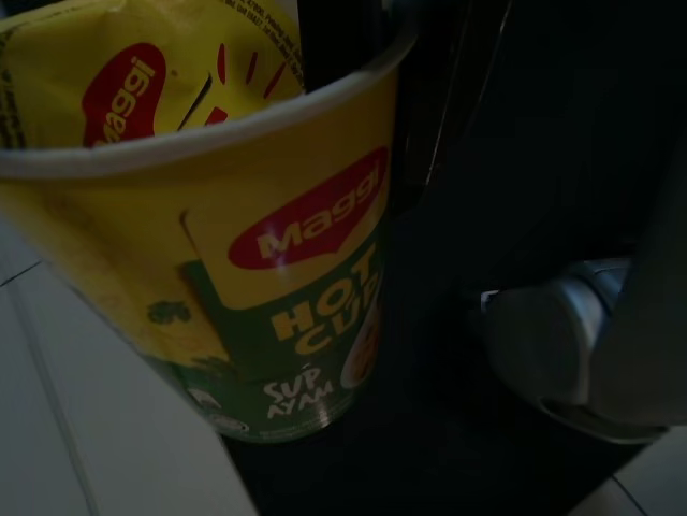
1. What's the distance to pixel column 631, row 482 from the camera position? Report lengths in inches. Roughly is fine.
16
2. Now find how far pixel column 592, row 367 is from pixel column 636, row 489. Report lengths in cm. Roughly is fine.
27
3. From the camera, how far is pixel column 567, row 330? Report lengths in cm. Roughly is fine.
26
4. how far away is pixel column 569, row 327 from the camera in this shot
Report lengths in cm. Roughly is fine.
26
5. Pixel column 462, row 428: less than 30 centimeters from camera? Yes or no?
no
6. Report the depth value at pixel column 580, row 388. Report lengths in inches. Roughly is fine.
10
